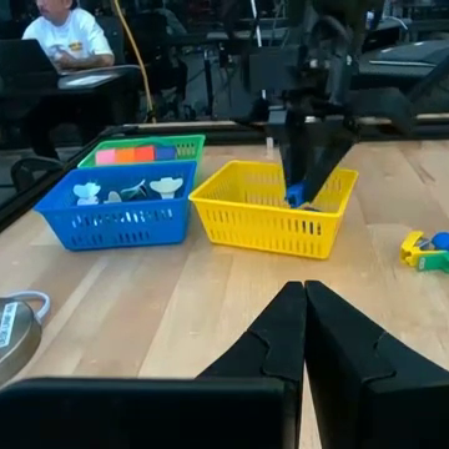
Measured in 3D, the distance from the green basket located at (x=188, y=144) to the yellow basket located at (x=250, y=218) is 25.6 cm.
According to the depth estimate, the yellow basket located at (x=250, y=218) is 37.8 cm from the camera.
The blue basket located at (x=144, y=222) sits 40.9 cm from the camera.
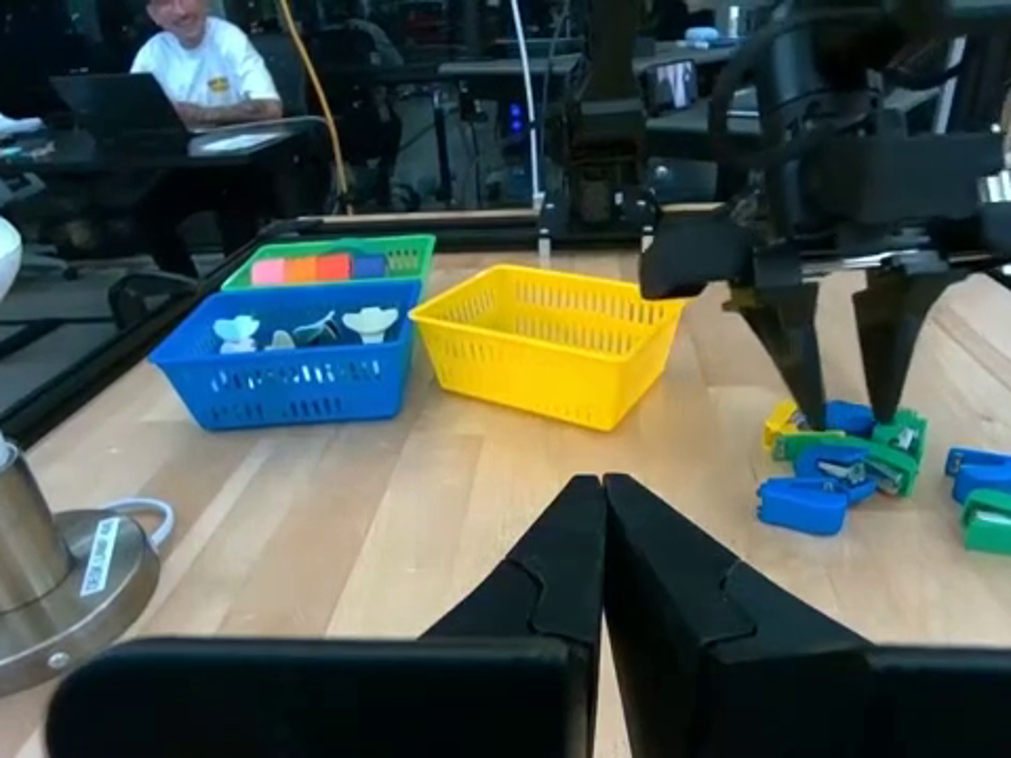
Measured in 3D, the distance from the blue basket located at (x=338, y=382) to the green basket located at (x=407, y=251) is 21.0 cm.
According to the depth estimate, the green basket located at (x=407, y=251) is 58.7 cm from the camera.
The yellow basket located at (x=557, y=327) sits 51.9 cm from the camera.
